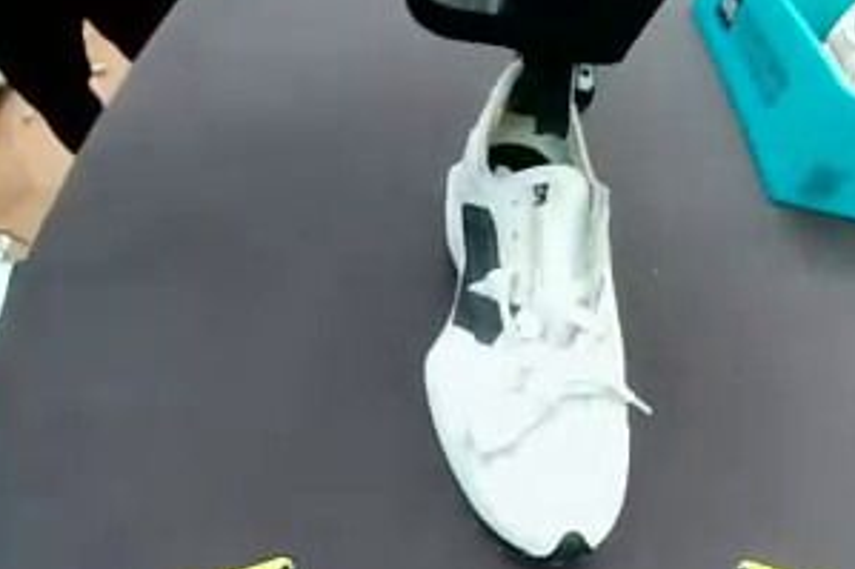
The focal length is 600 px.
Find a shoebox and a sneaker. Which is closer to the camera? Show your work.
Shoebox: at (833, 152), depth ≈ 45.8 cm
Sneaker: at (527, 393), depth ≈ 30.9 cm
Compare the depths: 30.9 < 45.8
Closer to the camera: sneaker
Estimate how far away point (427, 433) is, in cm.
36.1
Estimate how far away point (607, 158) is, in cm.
50.4
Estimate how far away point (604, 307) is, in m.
0.334
